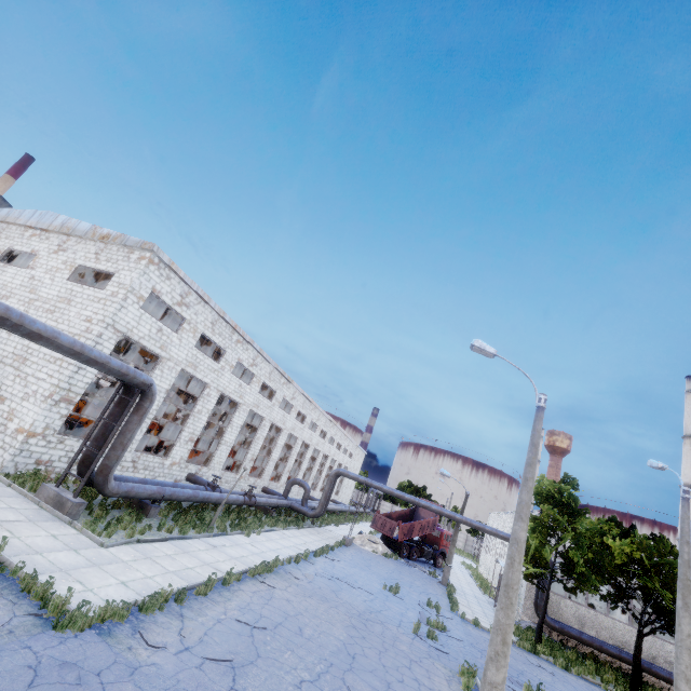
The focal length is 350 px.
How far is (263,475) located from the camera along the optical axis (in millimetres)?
33625

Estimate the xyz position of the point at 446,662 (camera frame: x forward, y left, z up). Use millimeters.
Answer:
(12688, -3707, -11637)

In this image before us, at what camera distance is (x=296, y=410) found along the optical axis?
3688cm

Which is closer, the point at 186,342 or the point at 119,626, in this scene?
the point at 119,626

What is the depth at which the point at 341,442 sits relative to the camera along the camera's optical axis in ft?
181

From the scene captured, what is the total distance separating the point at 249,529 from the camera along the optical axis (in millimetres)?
18812

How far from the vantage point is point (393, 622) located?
14625 mm

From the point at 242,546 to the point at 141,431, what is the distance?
8435mm

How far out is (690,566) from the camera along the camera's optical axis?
1240 cm

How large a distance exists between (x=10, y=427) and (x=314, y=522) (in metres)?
25.8

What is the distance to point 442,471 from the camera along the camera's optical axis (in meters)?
26.9

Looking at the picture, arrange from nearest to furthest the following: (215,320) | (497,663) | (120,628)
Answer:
(120,628) < (497,663) < (215,320)

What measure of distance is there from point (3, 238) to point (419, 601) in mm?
32466

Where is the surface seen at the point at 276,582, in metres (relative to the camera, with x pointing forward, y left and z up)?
(13.79, 2.74, -9.46)

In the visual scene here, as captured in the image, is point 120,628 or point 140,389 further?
point 140,389

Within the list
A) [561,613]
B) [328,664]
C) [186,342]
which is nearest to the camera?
[328,664]

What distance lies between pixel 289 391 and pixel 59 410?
20695 millimetres

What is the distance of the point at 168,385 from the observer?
2019 cm

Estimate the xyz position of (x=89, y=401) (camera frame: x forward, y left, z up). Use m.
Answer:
(54.72, 40.61, -8.81)

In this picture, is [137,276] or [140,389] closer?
[140,389]

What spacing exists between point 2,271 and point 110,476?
50.1 ft

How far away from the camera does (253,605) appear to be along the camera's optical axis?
36.1ft

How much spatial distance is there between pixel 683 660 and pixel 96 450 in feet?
70.2
